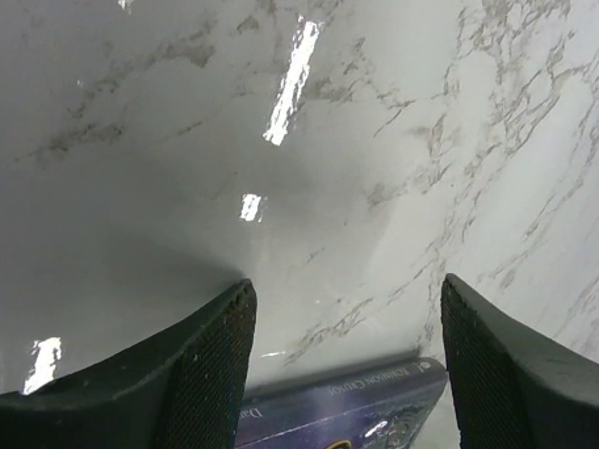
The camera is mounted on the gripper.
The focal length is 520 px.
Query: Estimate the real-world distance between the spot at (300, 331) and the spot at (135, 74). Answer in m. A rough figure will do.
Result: 0.10 m or so.
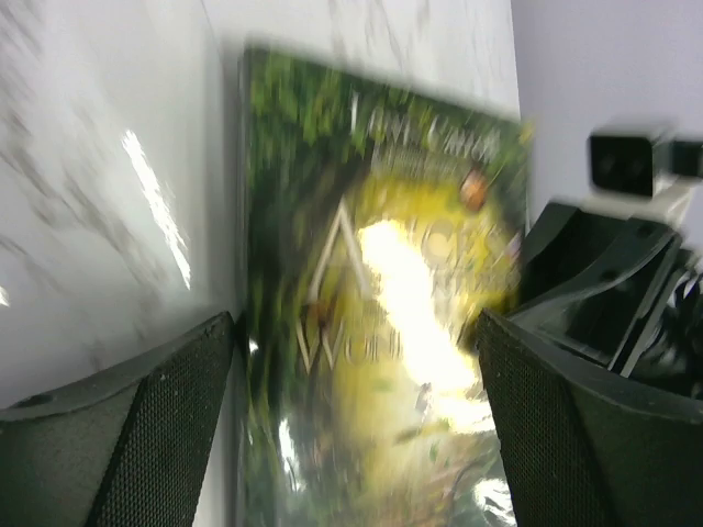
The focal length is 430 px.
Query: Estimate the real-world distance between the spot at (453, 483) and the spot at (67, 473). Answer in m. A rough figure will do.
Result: 0.17 m or so.
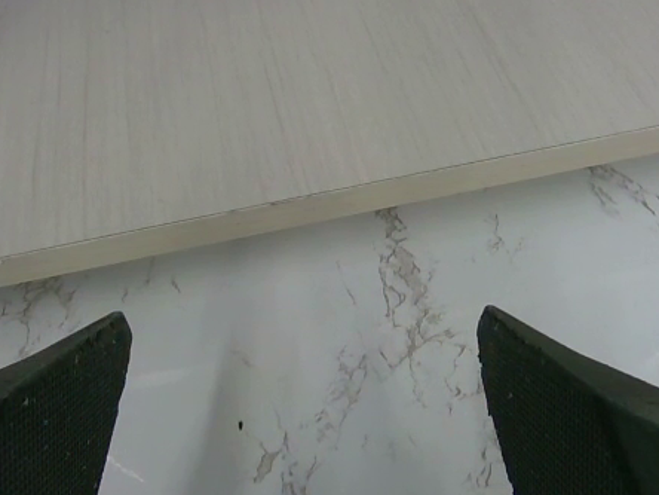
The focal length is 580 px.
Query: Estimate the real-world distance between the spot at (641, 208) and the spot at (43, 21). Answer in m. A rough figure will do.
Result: 0.27 m or so.
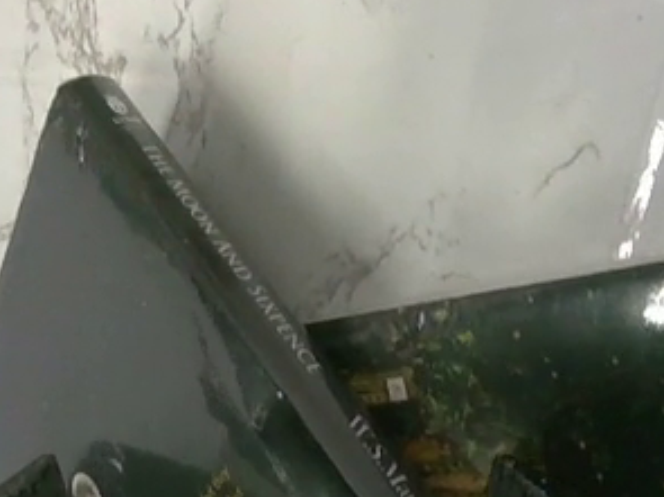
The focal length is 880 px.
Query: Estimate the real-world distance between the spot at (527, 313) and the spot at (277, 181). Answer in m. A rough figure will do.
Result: 0.08 m or so.
